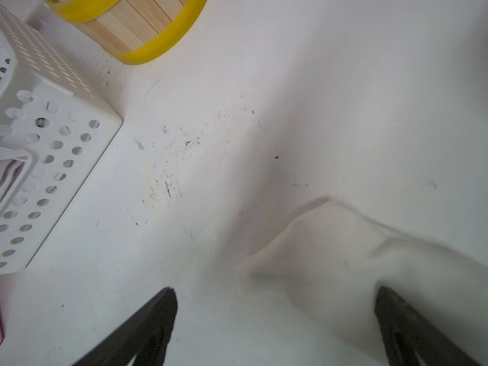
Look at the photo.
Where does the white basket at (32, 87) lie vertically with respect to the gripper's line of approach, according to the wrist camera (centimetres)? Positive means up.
7.8
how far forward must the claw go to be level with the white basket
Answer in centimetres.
10.0
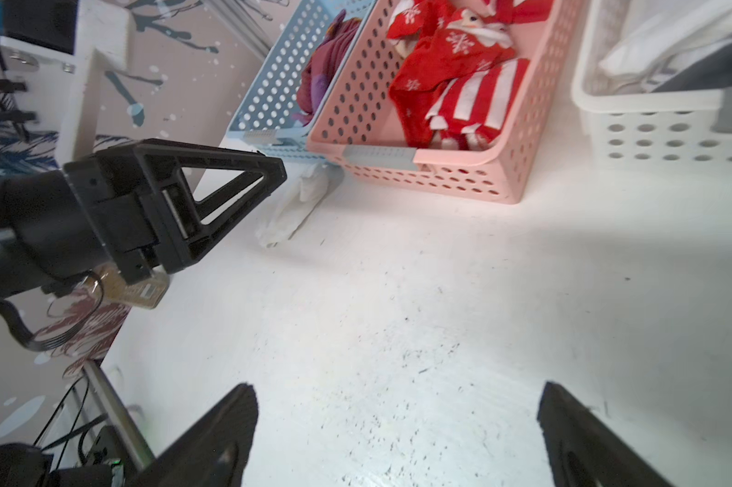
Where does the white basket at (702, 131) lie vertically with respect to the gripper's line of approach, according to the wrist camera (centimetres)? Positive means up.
5.4
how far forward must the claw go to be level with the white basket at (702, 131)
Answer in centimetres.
11.1
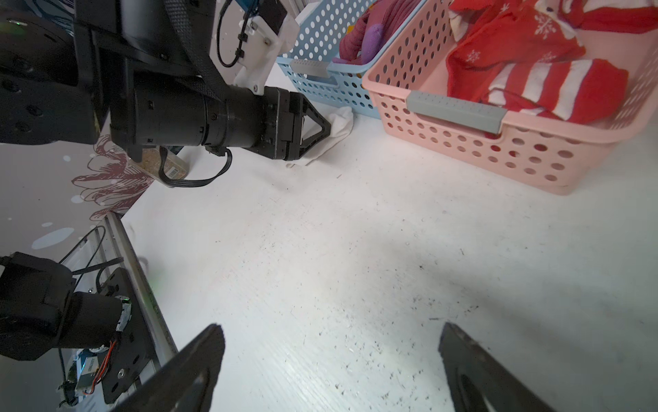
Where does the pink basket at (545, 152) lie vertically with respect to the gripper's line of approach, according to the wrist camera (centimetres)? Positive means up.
4.2
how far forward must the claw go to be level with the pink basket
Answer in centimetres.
11.2
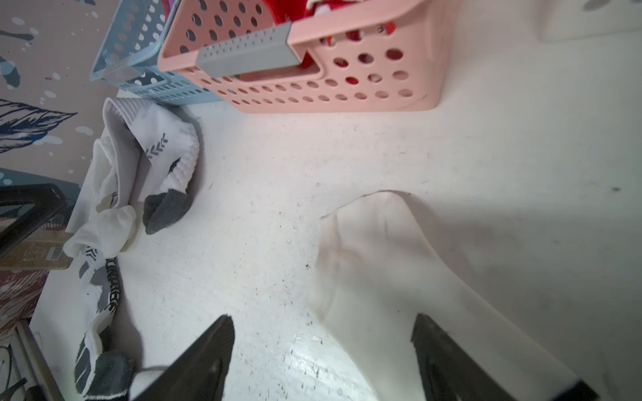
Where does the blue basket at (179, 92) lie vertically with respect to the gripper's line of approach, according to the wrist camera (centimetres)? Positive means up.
7.3
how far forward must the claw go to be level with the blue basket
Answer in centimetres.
23.7
